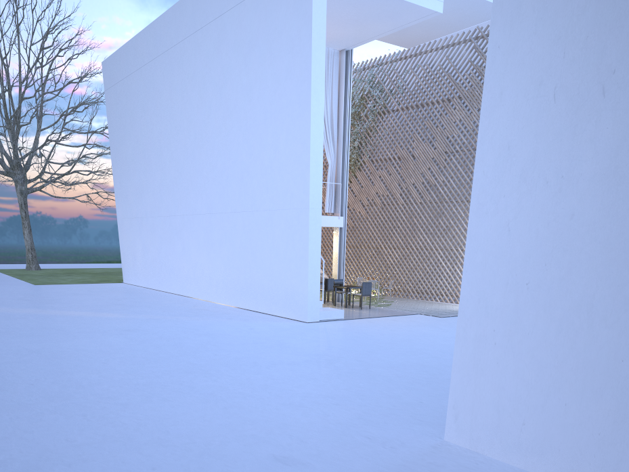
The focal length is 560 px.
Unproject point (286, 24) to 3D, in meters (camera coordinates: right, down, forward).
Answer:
(-0.33, -2.28, 7.94)

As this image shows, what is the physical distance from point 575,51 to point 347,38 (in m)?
7.44

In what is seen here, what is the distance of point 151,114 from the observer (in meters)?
11.6

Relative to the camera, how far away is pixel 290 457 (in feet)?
8.53

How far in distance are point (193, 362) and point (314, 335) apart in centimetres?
195

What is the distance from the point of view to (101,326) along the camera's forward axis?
682 cm

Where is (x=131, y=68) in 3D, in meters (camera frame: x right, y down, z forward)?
(-3.40, -2.88, 12.29)

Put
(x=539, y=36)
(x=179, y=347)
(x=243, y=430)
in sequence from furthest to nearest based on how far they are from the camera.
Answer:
1. (x=179, y=347)
2. (x=243, y=430)
3. (x=539, y=36)

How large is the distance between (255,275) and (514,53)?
617 cm

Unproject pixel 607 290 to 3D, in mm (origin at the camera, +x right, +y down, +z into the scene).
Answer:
(1167, 208, 2312)

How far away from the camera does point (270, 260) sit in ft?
27.1

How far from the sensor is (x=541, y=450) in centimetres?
243

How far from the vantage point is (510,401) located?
8.53 feet

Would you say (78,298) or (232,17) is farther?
(78,298)

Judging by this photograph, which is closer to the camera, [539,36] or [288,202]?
[539,36]

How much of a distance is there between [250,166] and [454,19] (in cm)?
357

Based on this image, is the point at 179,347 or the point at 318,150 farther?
the point at 318,150

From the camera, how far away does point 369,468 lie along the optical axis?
8.12 feet

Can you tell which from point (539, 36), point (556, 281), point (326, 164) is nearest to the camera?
point (556, 281)

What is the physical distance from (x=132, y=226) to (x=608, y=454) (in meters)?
11.9

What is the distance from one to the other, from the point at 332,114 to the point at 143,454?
26.8 feet

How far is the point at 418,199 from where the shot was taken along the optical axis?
1119cm

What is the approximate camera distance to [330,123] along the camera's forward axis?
10218 millimetres
